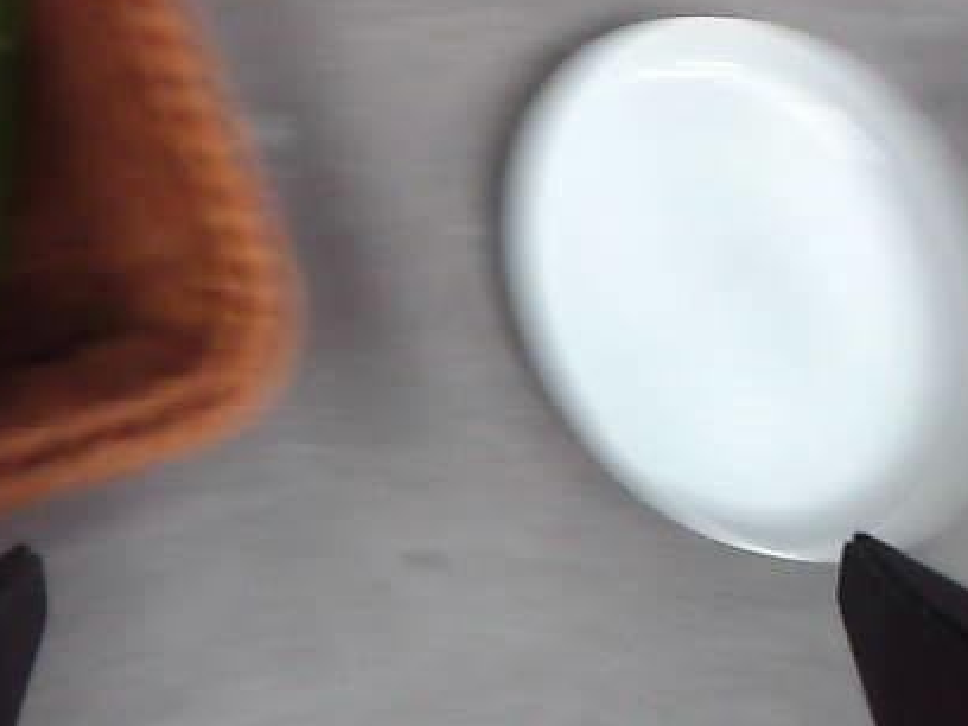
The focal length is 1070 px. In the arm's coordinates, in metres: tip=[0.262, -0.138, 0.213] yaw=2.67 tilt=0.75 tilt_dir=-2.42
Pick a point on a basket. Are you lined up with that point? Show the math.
Basket: pixel (136, 335)
Where the gripper would land if lowered vertically: (226, 636)
Gap right in the image ~ -0.032 m
Gap up in the image ~ 0.072 m
Image right, in the arm's axes = (cos(yaw), sin(yaw)) = (cos(2.67), sin(2.67)) = (-0.891, 0.454)
Image up, in the arm's axes = (-sin(yaw), cos(yaw)) = (-0.454, -0.891)
Move = gap right * image right + gap up * image up = -0.032 * (-0.891, 0.454) + 0.072 * (-0.454, -0.891) = (-0.004, -0.079) m
Goal = tip + move = (0.262, -0.138) + (-0.004, -0.079) = (0.258, -0.217) m
Distance to move = sqrt((-0.004)**2 + (-0.079)**2) = 0.079 m
Lined up (within 0.02 m)? 0.079 >= 0.02, so no
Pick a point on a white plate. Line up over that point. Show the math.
White plate: pixel (758, 288)
Where the gripper would land if lowered vertically: (226, 636)
Gap right in the image ~ 0.176 m
Gap up in the image ~ 0.119 m
Image right, in the arm's axes = (cos(yaw), sin(yaw)) = (cos(2.67), sin(2.67)) = (-0.891, 0.454)
Image up, in the arm's axes = (-sin(yaw), cos(yaw)) = (-0.454, -0.891)
Move = gap right * image right + gap up * image up = 0.176 * (-0.891, 0.454) + 0.119 * (-0.454, -0.891) = (-0.211, -0.026) m
Goal = tip + move = (0.262, -0.138) + (-0.211, -0.026) = (0.051, -0.164) m
Distance to move = sqrt((-0.211)**2 + (-0.026)**2) = 0.213 m
Lined up before the move (within 0.02 m)? 0.213 >= 0.02, so no
